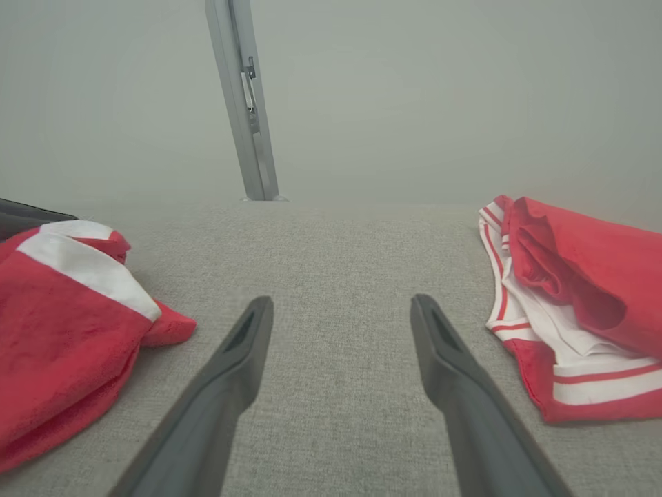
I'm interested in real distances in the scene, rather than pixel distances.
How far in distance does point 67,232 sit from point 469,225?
324 mm

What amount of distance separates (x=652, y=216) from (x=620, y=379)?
0.680 metres

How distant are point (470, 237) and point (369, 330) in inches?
6.27

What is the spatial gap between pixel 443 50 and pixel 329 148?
0.252 meters

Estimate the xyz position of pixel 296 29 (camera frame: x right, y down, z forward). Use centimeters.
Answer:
(-5.8, -36.2, 59.0)

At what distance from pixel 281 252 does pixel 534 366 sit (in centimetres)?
20.4

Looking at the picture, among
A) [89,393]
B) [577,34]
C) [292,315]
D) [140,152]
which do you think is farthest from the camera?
[140,152]

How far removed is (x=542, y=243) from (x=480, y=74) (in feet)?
1.452

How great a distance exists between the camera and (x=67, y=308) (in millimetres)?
160

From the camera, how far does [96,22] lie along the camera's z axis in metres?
0.620

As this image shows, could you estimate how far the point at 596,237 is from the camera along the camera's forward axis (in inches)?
9.47

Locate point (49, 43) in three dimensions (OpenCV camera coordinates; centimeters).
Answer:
(-52.7, -38.3, 65.0)

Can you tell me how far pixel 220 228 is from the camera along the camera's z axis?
1.143ft

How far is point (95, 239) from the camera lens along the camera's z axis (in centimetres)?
20.6

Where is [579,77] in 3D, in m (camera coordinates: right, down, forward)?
(0.398, -0.273, 0.546)

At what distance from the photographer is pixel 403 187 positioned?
27.37 inches

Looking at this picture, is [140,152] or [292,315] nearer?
[292,315]

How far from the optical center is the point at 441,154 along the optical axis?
2.126 feet

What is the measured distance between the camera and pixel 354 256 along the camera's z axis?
0.939ft

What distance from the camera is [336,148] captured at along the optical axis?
2.232 ft

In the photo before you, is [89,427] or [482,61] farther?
[482,61]

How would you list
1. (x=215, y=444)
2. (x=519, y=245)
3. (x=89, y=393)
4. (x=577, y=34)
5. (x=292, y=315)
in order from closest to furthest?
(x=215, y=444)
(x=89, y=393)
(x=292, y=315)
(x=519, y=245)
(x=577, y=34)

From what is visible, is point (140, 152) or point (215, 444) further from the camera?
point (140, 152)
